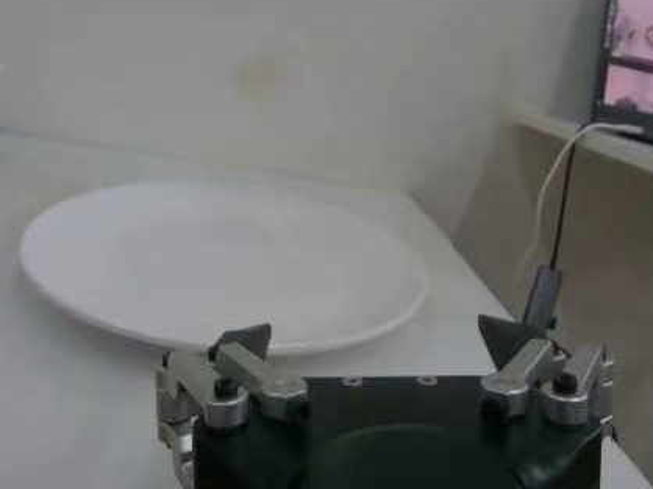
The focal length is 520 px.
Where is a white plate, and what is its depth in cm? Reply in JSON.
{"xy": [174, 261], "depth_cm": 42.2}
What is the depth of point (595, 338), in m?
0.907
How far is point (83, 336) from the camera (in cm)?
31.4
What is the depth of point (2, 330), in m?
0.304
